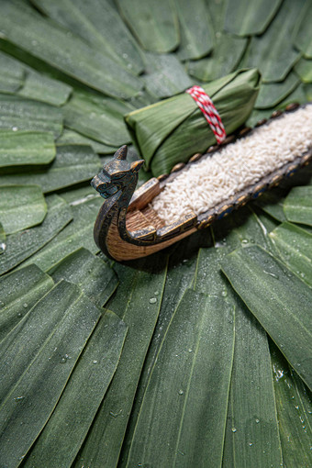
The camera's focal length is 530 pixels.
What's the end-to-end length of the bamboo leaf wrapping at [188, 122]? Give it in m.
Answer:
roughly 0.102 m
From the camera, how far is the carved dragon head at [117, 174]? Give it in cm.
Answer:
roughly 31.2 cm
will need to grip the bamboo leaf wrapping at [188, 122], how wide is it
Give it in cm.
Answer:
roughly 4.5 cm
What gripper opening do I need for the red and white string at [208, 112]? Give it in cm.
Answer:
roughly 0.9 cm
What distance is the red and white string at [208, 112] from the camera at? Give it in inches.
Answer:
roughly 15.4 in
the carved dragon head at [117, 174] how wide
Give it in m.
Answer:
roughly 0.019 m
